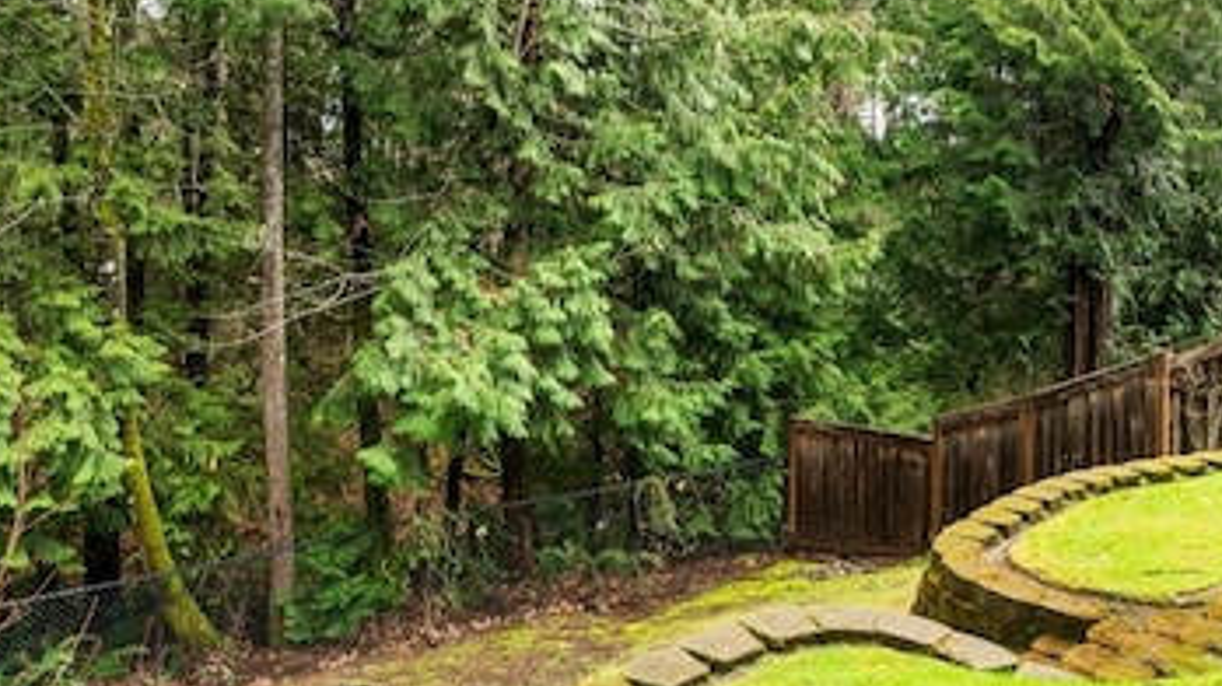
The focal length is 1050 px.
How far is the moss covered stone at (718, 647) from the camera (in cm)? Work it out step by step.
Edges: (681, 645), (766, 652)
Physical size ≈ 36.6 cm
Size in pixels = √((766 − 681)² + (652 − 645)²) = 85 px
Distance from the camera = focal length × physical size / size in pixels = 1050 × 36.6 / 85 = 452.1 cm
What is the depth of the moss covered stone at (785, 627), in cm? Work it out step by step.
Edges: (750, 631), (816, 623)
Physical size ≈ 29.6 cm
Size in pixels = √((816 − 750)² + (631 − 623)²) = 66 px
Distance from the camera = focal length × physical size / size in pixels = 1050 × 29.6 / 66 = 470.9 cm
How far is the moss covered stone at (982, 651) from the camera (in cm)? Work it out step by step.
Edges: (937, 640), (1017, 667)
Physical size ≈ 35.3 cm
Size in pixels = √((1017 − 937)² + (667 − 640)²) = 84 px
Distance from the camera = focal length × physical size / size in pixels = 1050 × 35.3 / 84 = 441.2 cm
